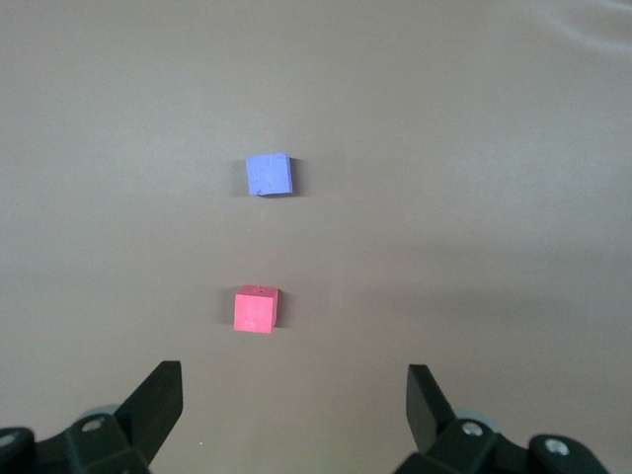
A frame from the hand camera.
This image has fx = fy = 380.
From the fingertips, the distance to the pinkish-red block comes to 0.447 m.
